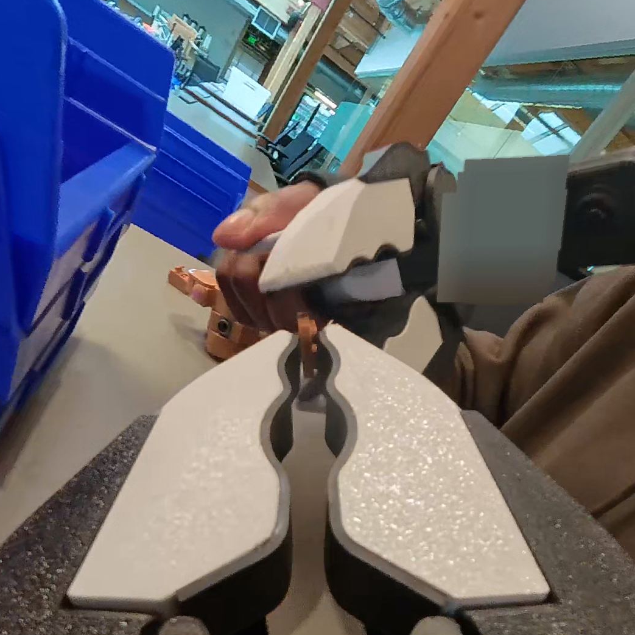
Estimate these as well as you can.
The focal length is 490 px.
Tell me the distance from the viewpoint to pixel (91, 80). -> 28.8 cm
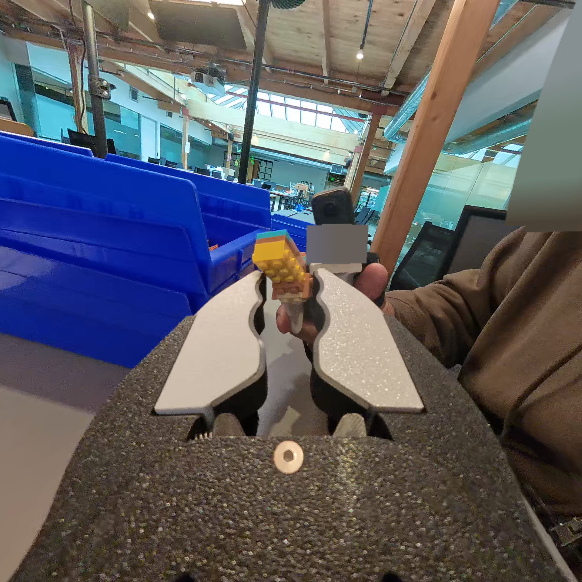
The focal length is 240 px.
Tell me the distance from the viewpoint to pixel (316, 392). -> 7.6 cm
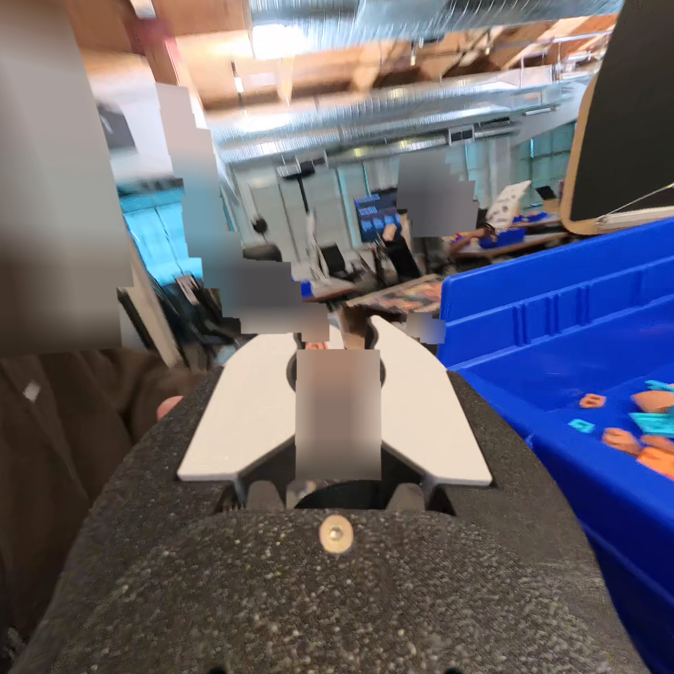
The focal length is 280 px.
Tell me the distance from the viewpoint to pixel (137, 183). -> 399.0 cm
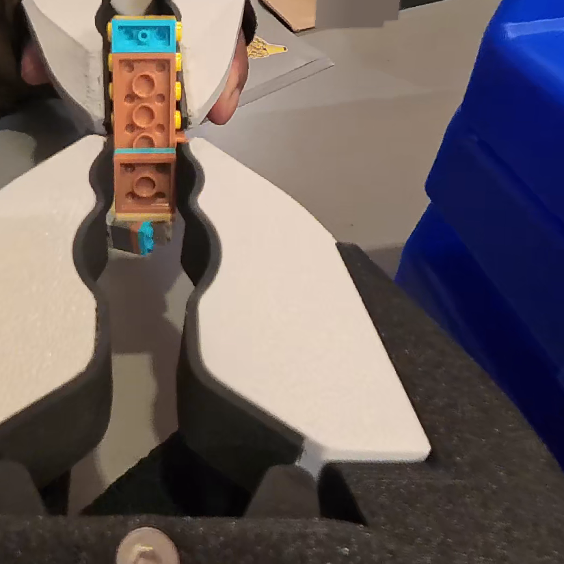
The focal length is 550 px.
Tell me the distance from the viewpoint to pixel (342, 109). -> 33.1 cm
